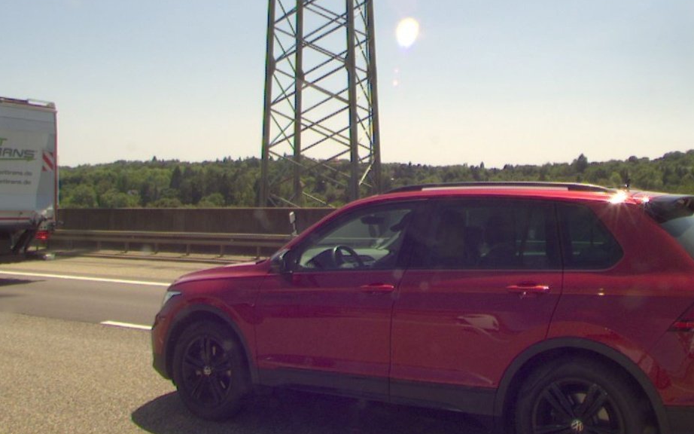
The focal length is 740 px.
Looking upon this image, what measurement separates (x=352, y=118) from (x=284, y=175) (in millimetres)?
7611

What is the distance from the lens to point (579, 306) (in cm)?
387

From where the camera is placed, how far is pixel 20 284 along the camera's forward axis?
14.8 metres

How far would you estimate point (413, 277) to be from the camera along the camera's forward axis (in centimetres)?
445

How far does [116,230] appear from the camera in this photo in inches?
905

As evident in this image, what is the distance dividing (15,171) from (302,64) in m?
39.4

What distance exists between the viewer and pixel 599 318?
3.80 metres

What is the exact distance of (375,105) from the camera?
5191 centimetres

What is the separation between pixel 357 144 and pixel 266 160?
6.19 meters

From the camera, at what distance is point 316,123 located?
47.1 meters

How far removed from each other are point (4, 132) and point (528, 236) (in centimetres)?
1363

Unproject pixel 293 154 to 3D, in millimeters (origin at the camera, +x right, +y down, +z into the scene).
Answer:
(-3778, -4415, 53848)

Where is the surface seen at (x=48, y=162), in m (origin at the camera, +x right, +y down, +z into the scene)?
(-6.33, -1.13, 15.99)

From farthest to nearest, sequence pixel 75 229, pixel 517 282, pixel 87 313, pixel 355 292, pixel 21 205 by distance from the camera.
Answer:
pixel 75 229, pixel 21 205, pixel 87 313, pixel 355 292, pixel 517 282

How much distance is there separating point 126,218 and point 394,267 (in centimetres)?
2113

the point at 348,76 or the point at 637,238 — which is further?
the point at 348,76

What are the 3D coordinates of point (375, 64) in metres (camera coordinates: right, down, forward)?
(2.06, -10.30, 51.76)

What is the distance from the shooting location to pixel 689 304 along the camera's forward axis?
366 cm

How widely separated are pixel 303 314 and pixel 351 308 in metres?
0.36

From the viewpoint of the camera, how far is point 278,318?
4.93 metres

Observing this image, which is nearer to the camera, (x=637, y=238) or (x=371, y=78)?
(x=637, y=238)

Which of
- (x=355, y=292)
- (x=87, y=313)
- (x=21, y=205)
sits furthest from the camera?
(x=21, y=205)
